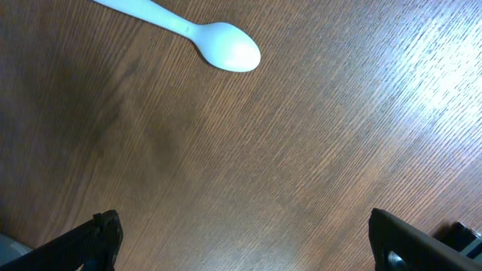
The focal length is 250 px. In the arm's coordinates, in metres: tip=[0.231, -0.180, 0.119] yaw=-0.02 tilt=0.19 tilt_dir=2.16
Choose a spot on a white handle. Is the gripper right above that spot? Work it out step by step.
White handle: pixel (175, 25)
Going straight down, the gripper lands at: (255, 135)
Offset right in the image ≈ -0.066 m
Offset up in the image ≈ 0.091 m
Image right, in the arm's axes = (cos(yaw), sin(yaw)) = (cos(-0.02), sin(-0.02)) = (1.000, -0.020)
Image up, in the arm's axes = (-sin(yaw), cos(yaw)) = (0.020, 1.000)
Move = offset right × image right + offset up × image up = -0.066 × (1.000, -0.020) + 0.091 × (0.020, 1.000) = (-0.064, 0.092) m
Goal = tip + move = (0.231, -0.180) + (-0.064, 0.092) = (0.167, -0.088) m
Length of the move = √((-0.064)² + 0.092²) = 0.112 m
Lined up (within 0.02 m)? 0.112 ≥ 0.02, so no
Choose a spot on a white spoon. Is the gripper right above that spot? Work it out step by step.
White spoon: pixel (228, 48)
Going straight down, the gripper lands at: (255, 135)
Offset right in the image ≈ -0.022 m
Offset up in the image ≈ 0.073 m
Image right, in the arm's axes = (cos(yaw), sin(yaw)) = (cos(-0.02), sin(-0.02)) = (1.000, -0.020)
Image up, in the arm's axes = (-sin(yaw), cos(yaw)) = (0.020, 1.000)
Move = offset right × image right + offset up × image up = -0.022 × (1.000, -0.020) + 0.073 × (0.020, 1.000) = (-0.021, 0.073) m
Goal = tip + move = (0.231, -0.180) + (-0.021, 0.073) = (0.210, -0.107) m
Length of the move = √((-0.021)² + 0.073²) = 0.076 m
Lined up (within 0.02 m)? 0.076 ≥ 0.02, so no
